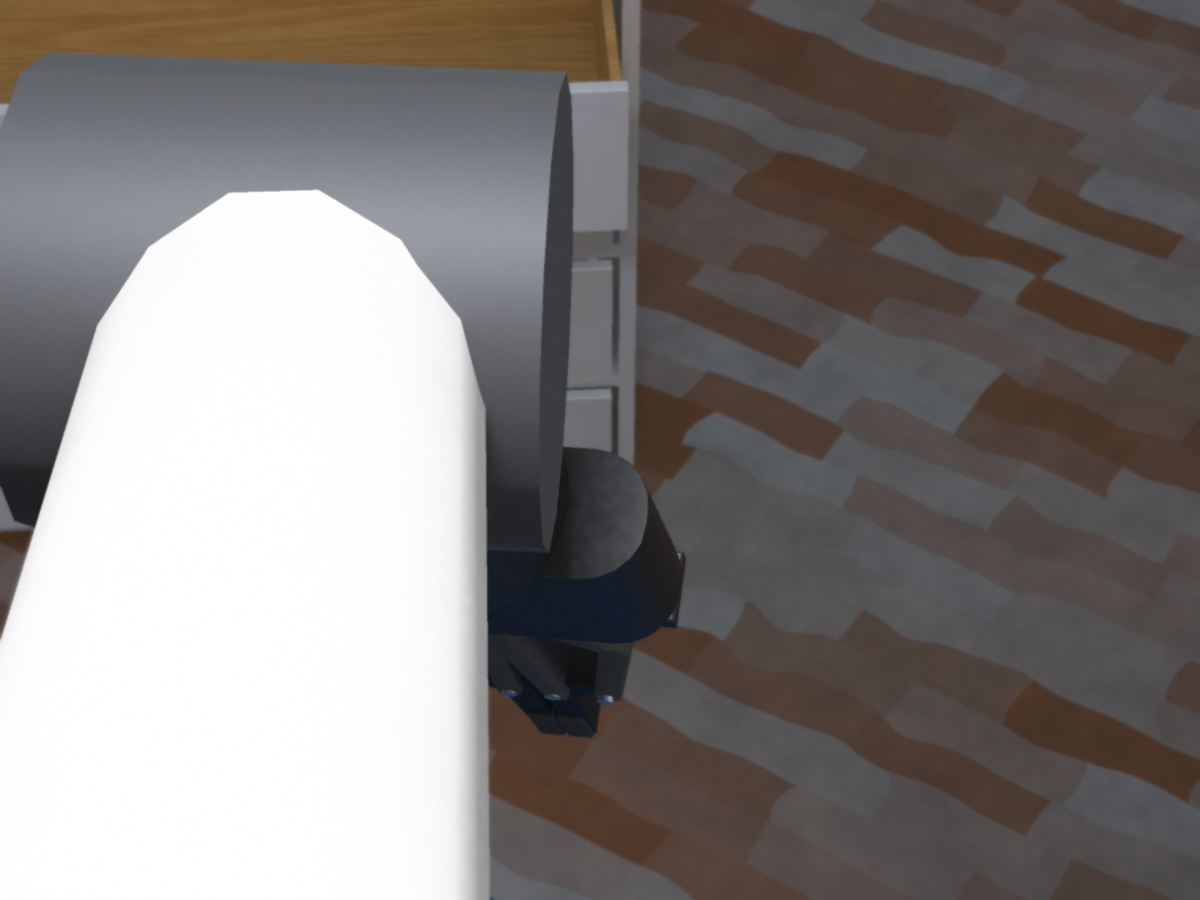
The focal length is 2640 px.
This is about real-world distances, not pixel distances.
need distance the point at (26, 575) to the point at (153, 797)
92 millimeters
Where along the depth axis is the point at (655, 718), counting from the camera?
2271 millimeters
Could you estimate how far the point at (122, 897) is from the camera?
290 millimeters
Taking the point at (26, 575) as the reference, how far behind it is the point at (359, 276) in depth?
61 millimeters
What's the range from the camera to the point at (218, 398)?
402 millimeters
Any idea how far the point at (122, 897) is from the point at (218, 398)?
125 millimeters
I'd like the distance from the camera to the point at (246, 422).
394 millimeters
